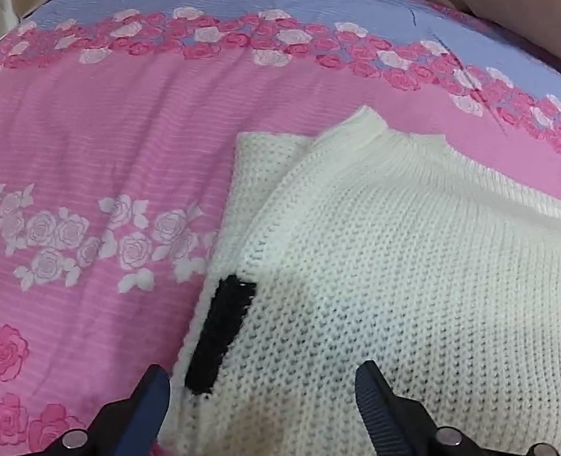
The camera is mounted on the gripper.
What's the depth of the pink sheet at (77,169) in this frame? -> The pink sheet at (77,169) appears at a camera distance of 22.2 cm.
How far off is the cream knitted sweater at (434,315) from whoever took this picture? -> The cream knitted sweater at (434,315) lies at roughly 14.8 cm from the camera.
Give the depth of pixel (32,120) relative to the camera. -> The depth at pixel (32,120) is 25.4 cm.
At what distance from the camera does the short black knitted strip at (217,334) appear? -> The short black knitted strip at (217,334) has a depth from the camera of 13.5 cm.
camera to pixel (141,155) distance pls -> The camera is separated from pixel (141,155) by 23.0 cm.
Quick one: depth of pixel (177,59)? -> The z-distance from the camera to pixel (177,59) is 30.4 cm.
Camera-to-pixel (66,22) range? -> The image puts pixel (66,22) at a depth of 37.8 cm.
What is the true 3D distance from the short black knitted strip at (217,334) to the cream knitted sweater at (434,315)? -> Measured in 3D, the distance from the short black knitted strip at (217,334) to the cream knitted sweater at (434,315) is 9.7 cm.
